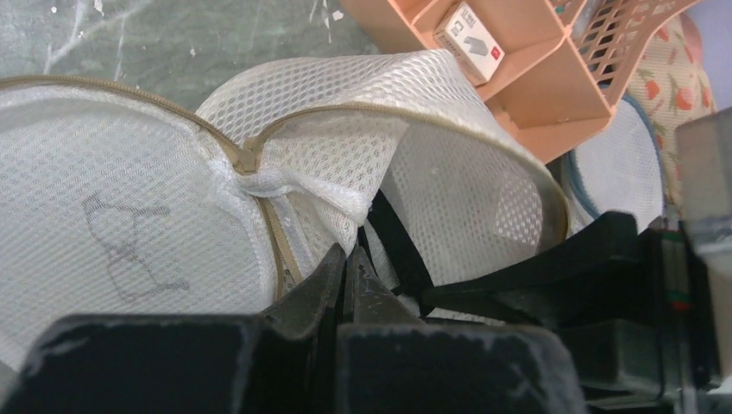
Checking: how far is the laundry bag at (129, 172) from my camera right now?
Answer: 6.1 inches
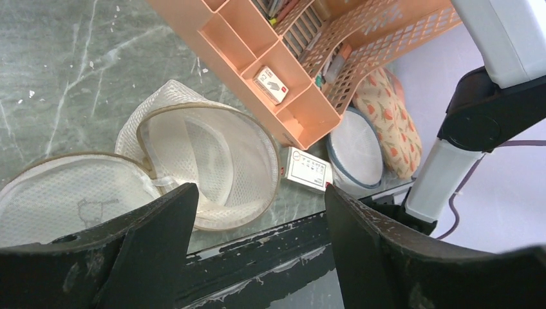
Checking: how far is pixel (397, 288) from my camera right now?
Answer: 2.6 inches
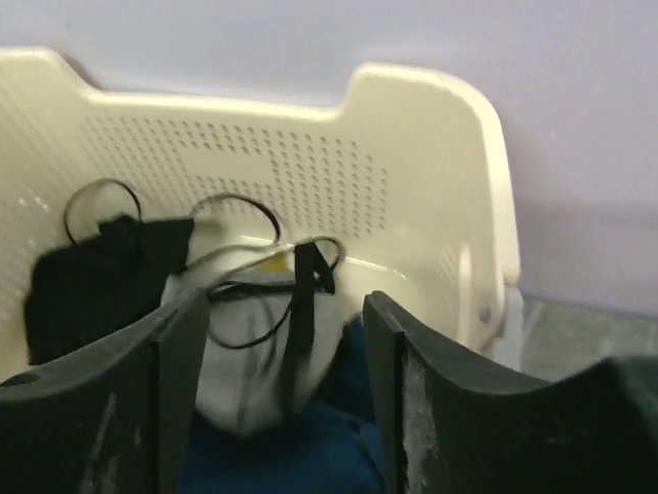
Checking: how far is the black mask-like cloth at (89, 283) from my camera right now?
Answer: 14.3 inches
